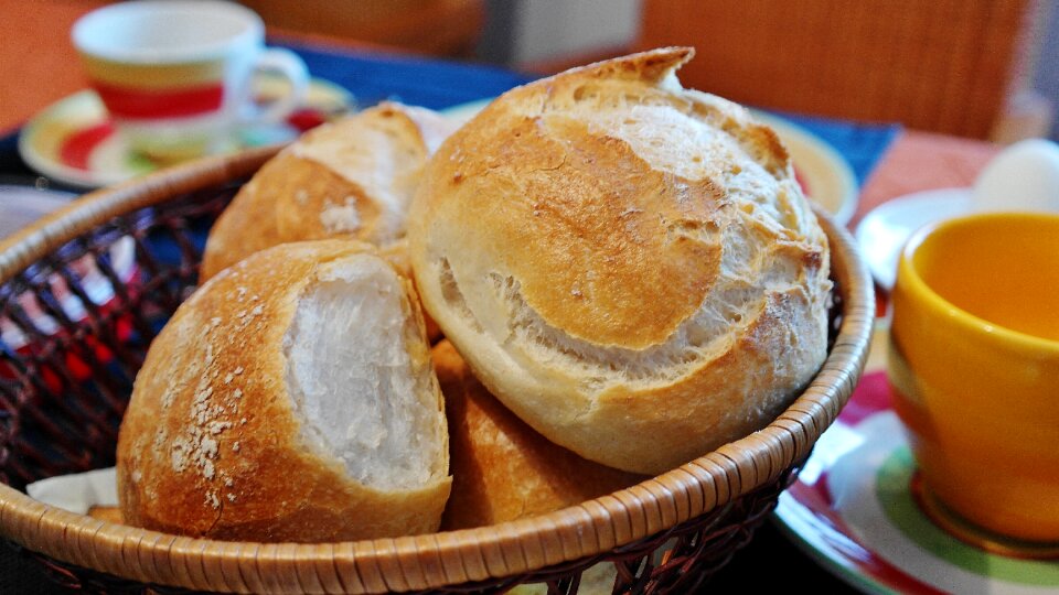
Query: Distance, the crusty bread roll located at (623, 262) to the ceramic saucer located at (803, 152)? Roughly is fine.
Result: ~22 cm
Query: distance from camera to the crusty bread roll located at (623, 262)? Roughly is fine.
Result: ~34 cm
Query: In this picture, how far from the camera is the ceramic saucer located at (803, 152)? Roughly is fine.
Result: ~54 cm
Query: how far is it the surface at (166, 295) to the surface at (389, 450)
Roughly is fine.
Result: ~14 cm
